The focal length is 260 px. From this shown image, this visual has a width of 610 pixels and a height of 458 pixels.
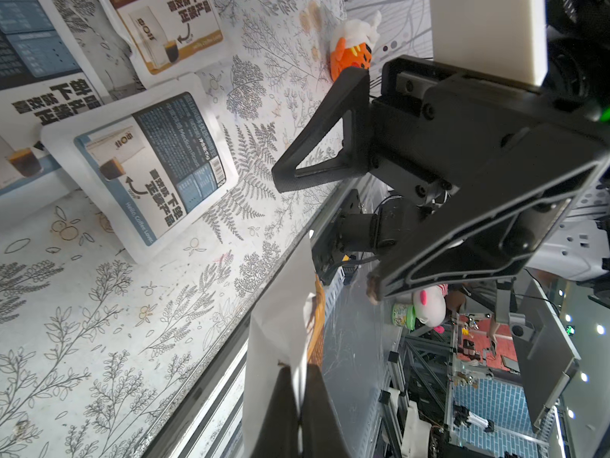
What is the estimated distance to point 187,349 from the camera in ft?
0.739

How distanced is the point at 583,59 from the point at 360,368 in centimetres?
57.5

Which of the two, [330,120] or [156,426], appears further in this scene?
[156,426]

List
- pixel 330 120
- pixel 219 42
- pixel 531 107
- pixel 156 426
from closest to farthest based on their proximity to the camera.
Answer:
pixel 531 107
pixel 330 120
pixel 156 426
pixel 219 42

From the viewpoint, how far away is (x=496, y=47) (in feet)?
0.381

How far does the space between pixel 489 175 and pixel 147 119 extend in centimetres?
20.7

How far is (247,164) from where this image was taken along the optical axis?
0.286 metres

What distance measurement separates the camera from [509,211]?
9.0 cm

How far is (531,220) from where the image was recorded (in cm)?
10.4

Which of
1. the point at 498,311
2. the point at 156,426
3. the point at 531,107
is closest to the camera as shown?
the point at 531,107

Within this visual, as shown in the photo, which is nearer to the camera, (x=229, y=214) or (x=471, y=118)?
(x=471, y=118)

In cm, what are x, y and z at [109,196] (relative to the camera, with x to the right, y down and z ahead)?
(-12.8, -2.0, 16.4)

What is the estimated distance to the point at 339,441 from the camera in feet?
0.199

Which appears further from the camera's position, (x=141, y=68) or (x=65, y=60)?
(x=141, y=68)

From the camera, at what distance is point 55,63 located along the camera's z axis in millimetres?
144

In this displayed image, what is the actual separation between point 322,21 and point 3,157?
0.453 meters

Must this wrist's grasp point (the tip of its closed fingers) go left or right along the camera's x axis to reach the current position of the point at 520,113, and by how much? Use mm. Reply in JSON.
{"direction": "right", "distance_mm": 84}

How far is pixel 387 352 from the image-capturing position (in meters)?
0.759

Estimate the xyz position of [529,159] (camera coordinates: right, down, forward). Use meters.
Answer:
(0.074, -0.022, 0.088)

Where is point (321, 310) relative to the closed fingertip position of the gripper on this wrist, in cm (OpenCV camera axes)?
(1.0, -2.0, 0.9)

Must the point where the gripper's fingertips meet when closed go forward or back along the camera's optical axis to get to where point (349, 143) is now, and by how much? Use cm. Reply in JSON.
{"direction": "forward", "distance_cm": 7.9}

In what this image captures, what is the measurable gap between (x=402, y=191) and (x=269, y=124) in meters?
0.205

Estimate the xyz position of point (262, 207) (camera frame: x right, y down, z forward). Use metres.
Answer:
(-0.052, -0.024, 0.308)

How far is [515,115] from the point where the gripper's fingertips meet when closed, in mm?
124

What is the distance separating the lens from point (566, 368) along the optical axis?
0.558 meters

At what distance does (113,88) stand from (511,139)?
0.236m
